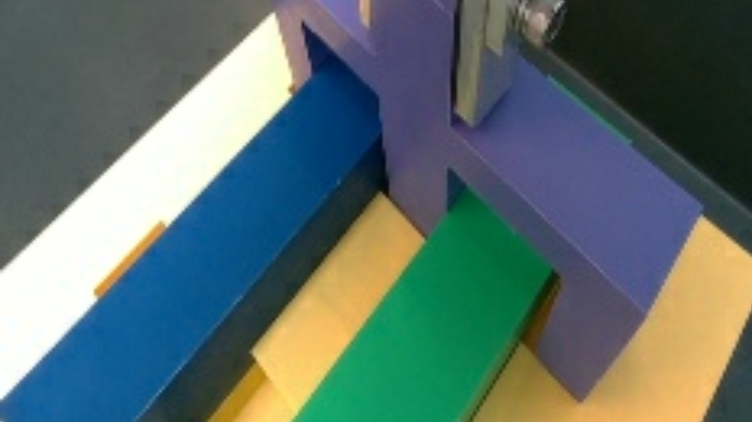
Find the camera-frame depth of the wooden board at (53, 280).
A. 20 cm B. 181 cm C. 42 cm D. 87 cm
A
